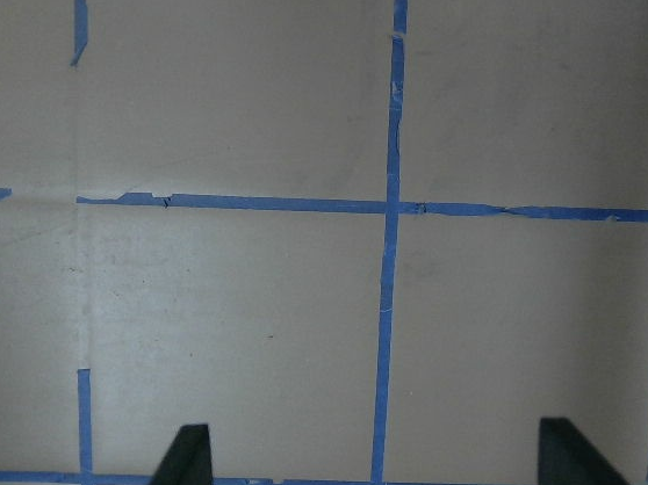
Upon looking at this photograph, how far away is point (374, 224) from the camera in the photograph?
1.422 feet

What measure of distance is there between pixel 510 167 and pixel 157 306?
30.6 cm

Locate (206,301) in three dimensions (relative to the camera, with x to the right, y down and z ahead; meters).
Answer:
(-0.096, 0.048, 0.442)

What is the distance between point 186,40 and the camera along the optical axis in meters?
0.415

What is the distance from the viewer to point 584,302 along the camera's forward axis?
1.449 feet

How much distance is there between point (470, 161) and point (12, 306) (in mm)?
388

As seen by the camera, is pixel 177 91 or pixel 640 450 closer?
pixel 177 91

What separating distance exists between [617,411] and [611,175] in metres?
0.199

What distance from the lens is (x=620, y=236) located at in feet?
1.425

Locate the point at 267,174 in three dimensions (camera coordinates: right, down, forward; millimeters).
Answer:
(-45, -54, 428)

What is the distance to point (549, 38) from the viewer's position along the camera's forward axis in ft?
1.358

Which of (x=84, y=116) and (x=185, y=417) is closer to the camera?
(x=84, y=116)

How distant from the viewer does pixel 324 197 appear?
0.431m

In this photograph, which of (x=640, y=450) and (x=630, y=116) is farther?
(x=640, y=450)

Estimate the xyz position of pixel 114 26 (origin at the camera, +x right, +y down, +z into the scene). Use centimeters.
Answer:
(-16.0, -16.6, 41.3)

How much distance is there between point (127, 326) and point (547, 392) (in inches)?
13.92

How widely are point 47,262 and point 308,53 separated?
0.875 feet

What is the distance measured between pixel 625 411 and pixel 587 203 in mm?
182

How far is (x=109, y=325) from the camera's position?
0.445 m

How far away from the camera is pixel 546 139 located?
42.4 centimetres

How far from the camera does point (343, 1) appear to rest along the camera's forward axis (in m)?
0.411
